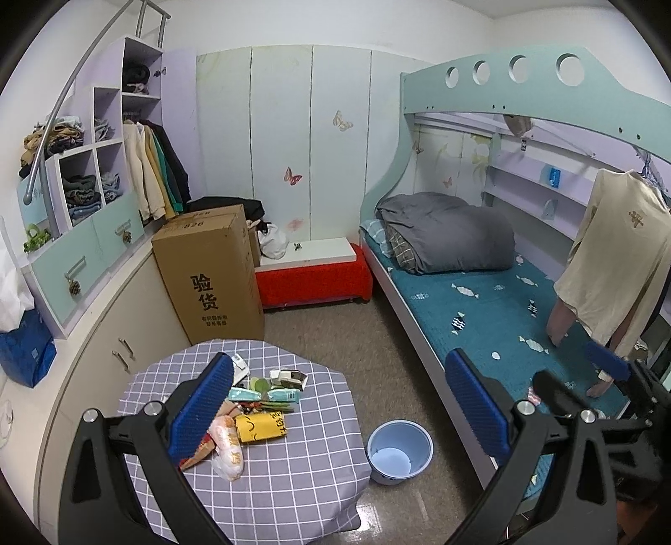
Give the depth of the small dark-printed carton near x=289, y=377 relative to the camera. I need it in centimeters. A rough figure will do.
Roughly 51 centimeters
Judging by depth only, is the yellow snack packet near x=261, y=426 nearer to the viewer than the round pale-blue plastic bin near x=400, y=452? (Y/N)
Y
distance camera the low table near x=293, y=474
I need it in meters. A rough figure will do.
Roughly 0.36 meters
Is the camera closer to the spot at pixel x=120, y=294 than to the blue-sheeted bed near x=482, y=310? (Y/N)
Y
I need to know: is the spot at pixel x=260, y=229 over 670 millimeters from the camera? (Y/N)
Y
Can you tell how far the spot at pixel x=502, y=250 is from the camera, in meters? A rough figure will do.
Roughly 1.40 meters
